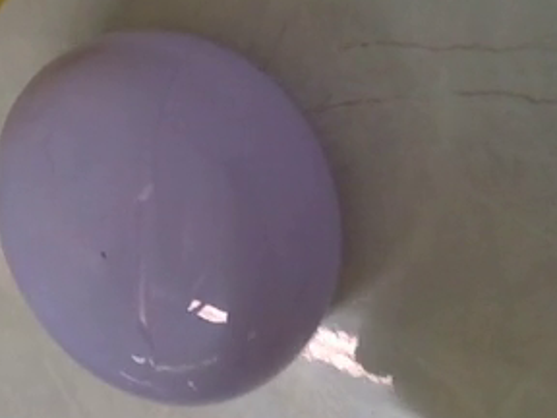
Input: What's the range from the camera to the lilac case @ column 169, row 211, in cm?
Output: 8.7 cm
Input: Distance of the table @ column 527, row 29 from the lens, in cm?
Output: 8.3 cm
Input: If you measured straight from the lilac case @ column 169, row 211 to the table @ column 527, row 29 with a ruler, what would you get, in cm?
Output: 4.3 cm
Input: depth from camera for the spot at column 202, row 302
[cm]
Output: 8.8 cm
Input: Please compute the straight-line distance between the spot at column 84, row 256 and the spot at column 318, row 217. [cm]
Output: 2.9 cm
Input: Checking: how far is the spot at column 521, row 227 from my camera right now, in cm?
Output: 8.9 cm
